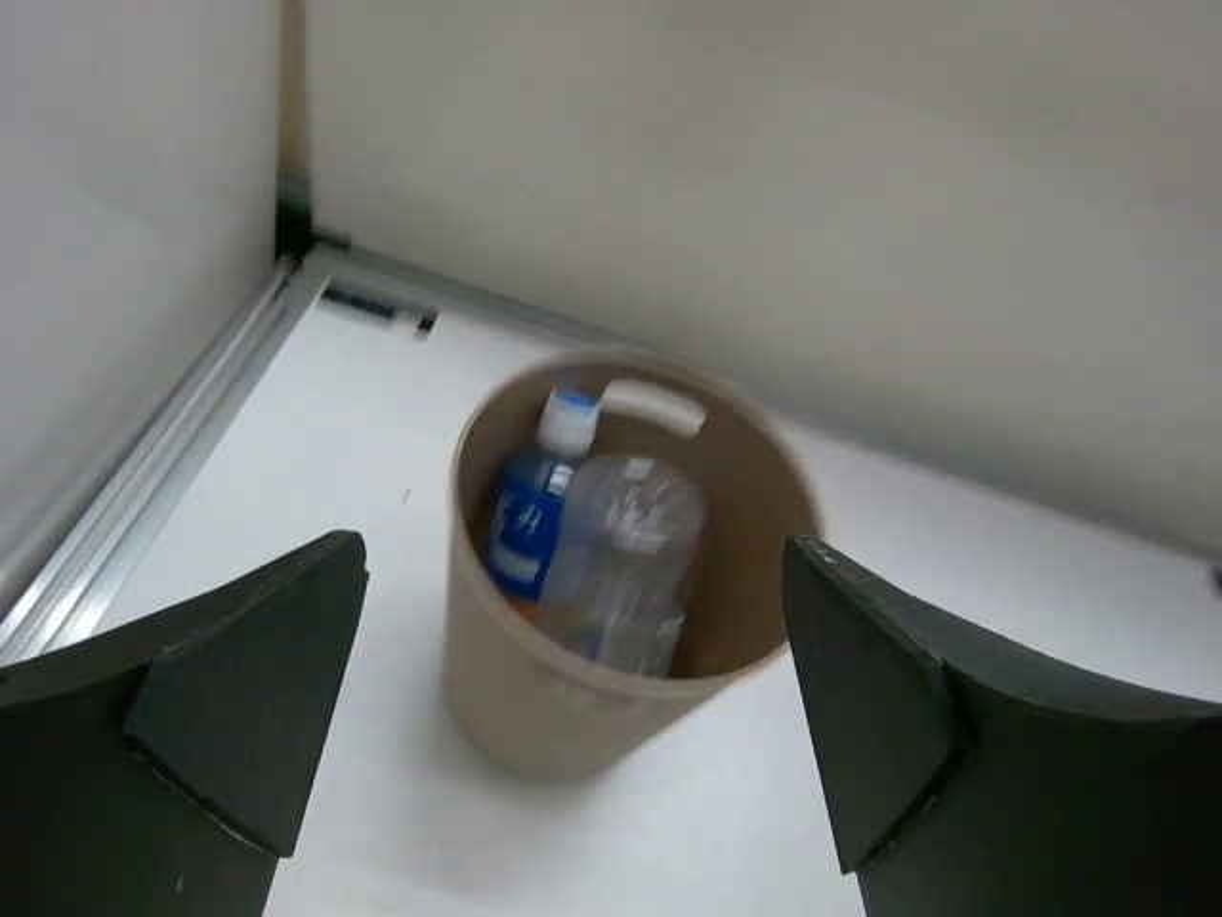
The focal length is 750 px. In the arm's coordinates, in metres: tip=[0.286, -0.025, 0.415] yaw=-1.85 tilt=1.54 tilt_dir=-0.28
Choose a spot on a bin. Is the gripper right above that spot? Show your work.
Bin: pixel (575, 717)
Going straight down, the gripper lands at: (412, 879)
Error right in the image ≈ 0.062 m
Error up in the image ≈ 0.056 m
Image right, in the arm's axes = (cos(yaw), sin(yaw)) = (cos(-1.85), sin(-1.85)) = (-0.276, -0.961)
Image up, in the arm's axes = (-sin(yaw), cos(yaw)) = (0.961, -0.276)
Move = error right · image right + error up · image up = 0.062 · (-0.276, -0.961) + 0.056 · (0.961, -0.276) = (0.037, -0.075) m
New position = tip + move = (0.286, -0.025) + (0.037, -0.075) = (0.323, -0.100) m
Length of the move = √(0.037² + (-0.075)²) = 0.084 m
Lined up (within 0.02 m)? 0.084 ≥ 0.02, so no
